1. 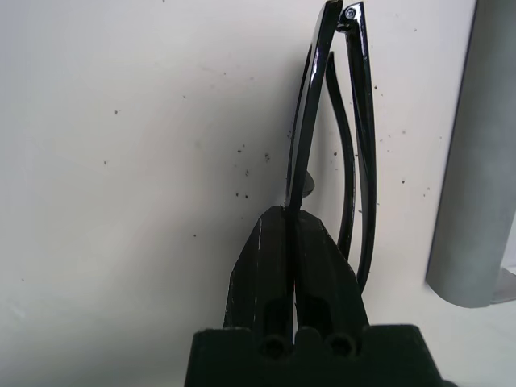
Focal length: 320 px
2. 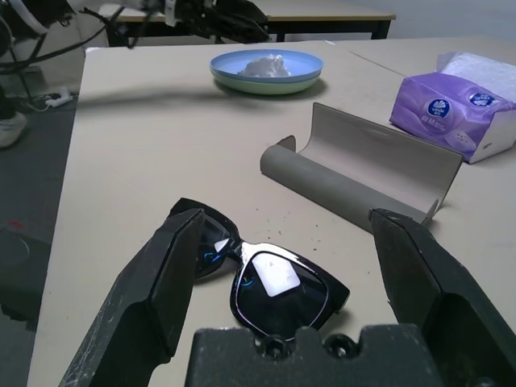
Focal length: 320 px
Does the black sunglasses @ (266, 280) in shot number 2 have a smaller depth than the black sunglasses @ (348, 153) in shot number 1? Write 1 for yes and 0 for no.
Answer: 0
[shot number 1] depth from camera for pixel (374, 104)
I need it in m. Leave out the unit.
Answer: 0.144
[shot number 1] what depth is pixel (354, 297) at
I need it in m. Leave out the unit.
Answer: 0.080
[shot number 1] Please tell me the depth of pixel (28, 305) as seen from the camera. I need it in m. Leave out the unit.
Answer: 0.146
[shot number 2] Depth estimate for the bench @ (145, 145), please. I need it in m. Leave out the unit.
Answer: 0.337
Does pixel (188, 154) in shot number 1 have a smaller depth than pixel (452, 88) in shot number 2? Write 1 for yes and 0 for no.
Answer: 1
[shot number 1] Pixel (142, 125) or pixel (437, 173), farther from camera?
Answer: pixel (437, 173)
